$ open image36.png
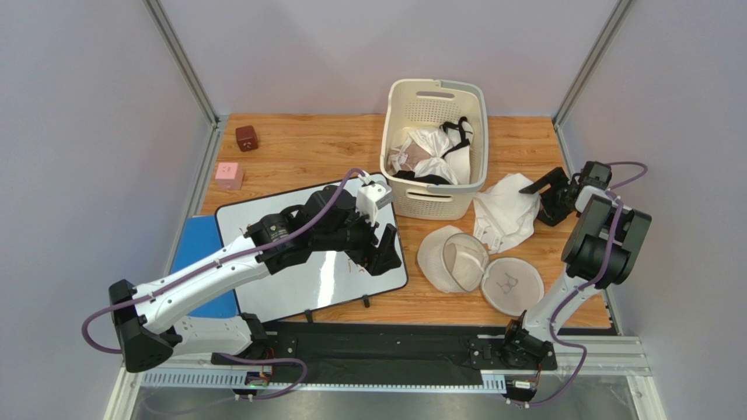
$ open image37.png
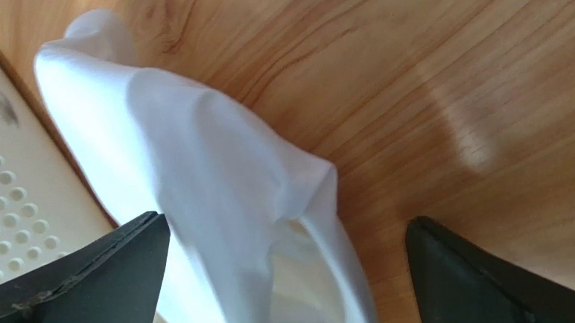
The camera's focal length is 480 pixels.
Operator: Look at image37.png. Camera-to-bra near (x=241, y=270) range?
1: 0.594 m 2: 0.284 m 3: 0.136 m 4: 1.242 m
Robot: 3: 0.136 m
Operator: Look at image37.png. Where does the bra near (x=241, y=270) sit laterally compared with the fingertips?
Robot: 0.012 m to the left.
